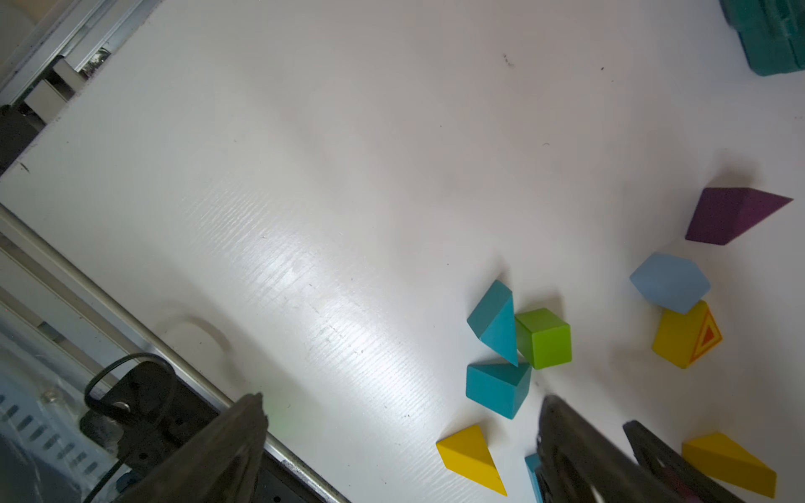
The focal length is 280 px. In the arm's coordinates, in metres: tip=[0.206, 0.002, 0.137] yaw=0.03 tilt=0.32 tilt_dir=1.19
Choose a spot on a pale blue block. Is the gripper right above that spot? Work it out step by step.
Pale blue block: at (669, 280)
Going straight down, the gripper lands at: (380, 288)
Error right in the picture ≈ 0.214 m
Error up in the picture ≈ 0.008 m
Picture right, in the arm's axes = (cos(yaw), sin(yaw)) = (cos(0.03), sin(0.03)) = (1.000, 0.030)
Picture up, in the arm's axes = (-sin(yaw), cos(yaw)) = (-0.030, 1.000)
Move = error right × picture right + error up × picture up = 0.214 × (1.000, 0.030) + 0.008 × (-0.030, 1.000) = (0.214, 0.014) m
New position = tip + move = (0.206, 0.002) + (0.214, 0.014) = (0.420, 0.016) m
Length of the move = √(0.214² + 0.014²) = 0.214 m
Lined up (within 0.02 m)? 0.214 ≥ 0.02, so no
